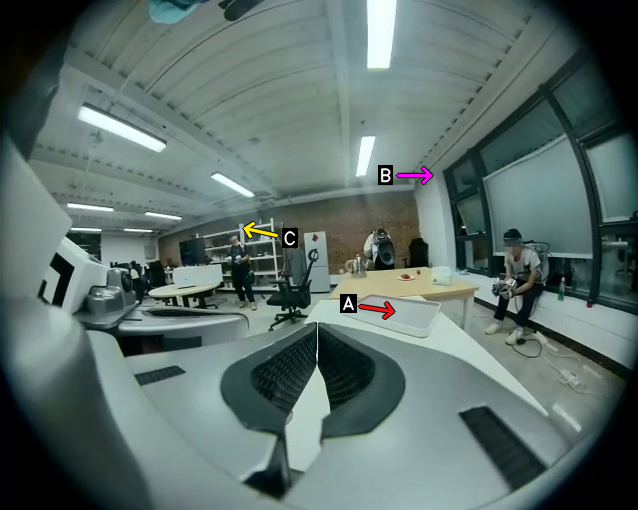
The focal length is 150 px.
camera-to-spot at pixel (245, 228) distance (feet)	12.8
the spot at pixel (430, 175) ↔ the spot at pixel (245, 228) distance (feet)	15.8
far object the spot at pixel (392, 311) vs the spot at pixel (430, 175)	spot at pixel (430, 175)
